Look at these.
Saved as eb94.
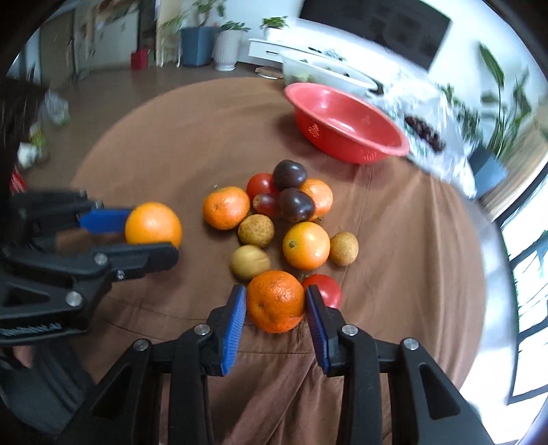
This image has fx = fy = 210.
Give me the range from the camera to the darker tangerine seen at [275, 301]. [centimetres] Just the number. 11.4
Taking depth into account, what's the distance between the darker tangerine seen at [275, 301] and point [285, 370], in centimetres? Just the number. 5.8
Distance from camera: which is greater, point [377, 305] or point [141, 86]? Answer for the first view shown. point [141, 86]
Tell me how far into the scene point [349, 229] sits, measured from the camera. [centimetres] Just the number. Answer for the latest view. 20.4
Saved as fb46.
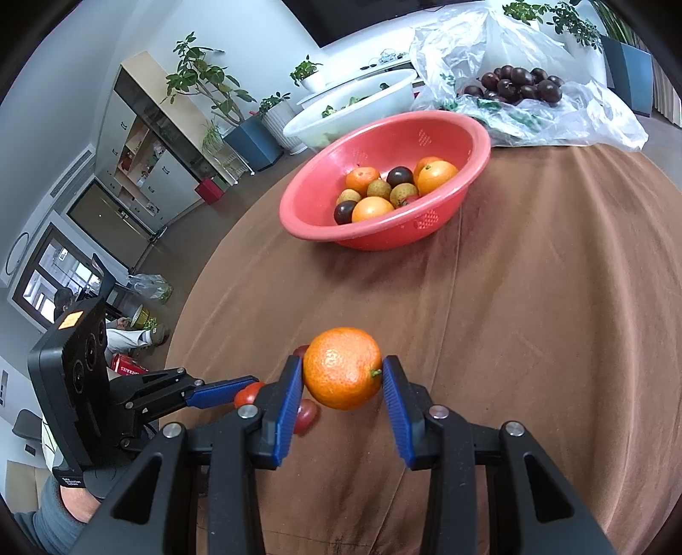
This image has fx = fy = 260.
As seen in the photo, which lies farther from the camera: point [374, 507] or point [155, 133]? point [155, 133]
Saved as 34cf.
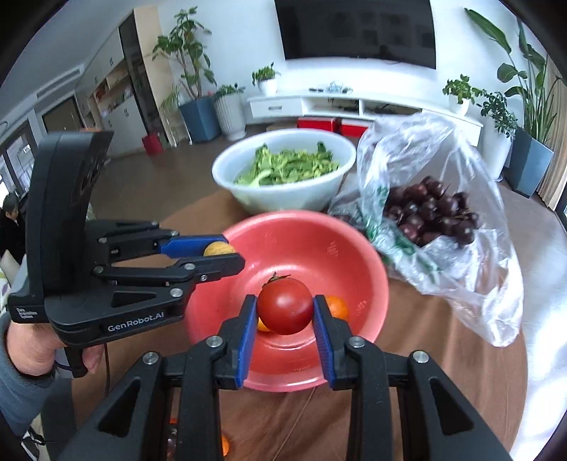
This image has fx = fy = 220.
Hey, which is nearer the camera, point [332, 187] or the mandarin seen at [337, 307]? mandarin seen at [337, 307]
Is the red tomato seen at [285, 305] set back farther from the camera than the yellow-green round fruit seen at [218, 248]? no
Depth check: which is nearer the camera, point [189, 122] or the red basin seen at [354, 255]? red basin seen at [354, 255]
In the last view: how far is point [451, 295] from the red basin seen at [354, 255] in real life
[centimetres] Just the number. 11.9
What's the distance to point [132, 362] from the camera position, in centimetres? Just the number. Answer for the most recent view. 19.8
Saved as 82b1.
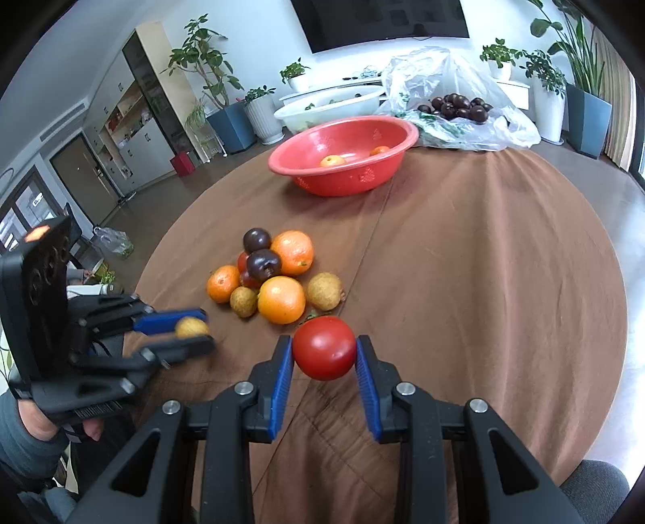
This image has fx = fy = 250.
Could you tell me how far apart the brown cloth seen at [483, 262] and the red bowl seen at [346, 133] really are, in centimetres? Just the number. 29.1
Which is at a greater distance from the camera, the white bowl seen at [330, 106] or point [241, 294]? white bowl seen at [330, 106]
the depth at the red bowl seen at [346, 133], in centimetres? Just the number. 33.9
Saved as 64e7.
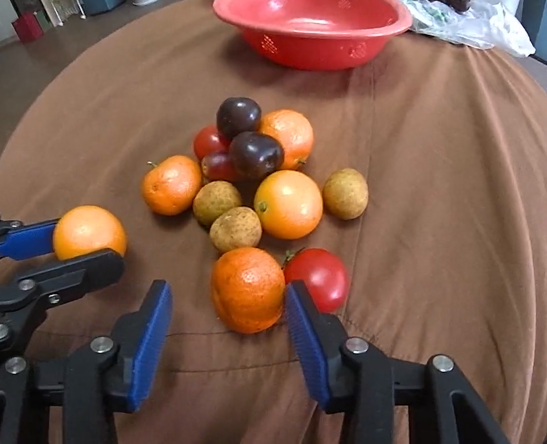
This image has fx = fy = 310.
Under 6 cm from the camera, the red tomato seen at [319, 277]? no
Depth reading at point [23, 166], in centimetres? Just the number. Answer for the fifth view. 21.6
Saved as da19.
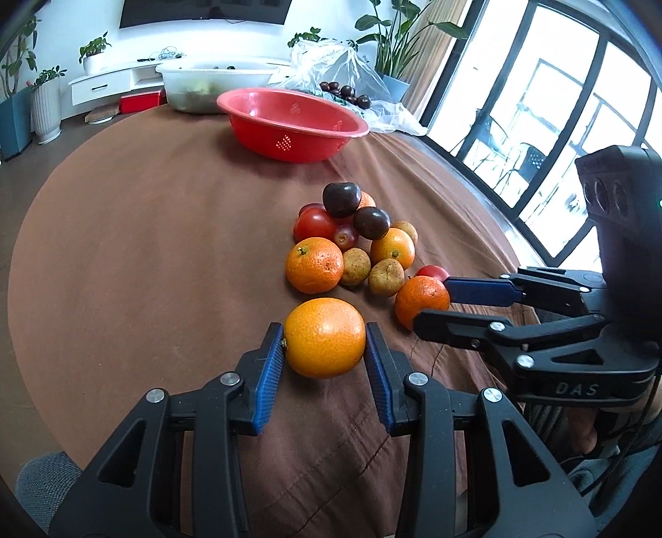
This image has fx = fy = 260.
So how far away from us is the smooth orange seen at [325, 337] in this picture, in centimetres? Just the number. 10.1
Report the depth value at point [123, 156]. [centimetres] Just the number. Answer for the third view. 298.5
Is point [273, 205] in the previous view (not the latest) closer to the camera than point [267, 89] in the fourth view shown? yes
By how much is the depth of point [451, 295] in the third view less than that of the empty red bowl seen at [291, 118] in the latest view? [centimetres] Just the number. 17.6
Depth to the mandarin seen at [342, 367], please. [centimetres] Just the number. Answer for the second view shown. 10.7
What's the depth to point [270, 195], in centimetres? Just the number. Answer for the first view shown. 16.5
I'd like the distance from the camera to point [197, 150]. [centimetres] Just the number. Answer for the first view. 22.1
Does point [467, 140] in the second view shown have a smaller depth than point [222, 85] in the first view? yes
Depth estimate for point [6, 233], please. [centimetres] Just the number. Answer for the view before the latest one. 11.7
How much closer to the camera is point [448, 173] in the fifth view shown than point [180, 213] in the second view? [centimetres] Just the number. 333.8
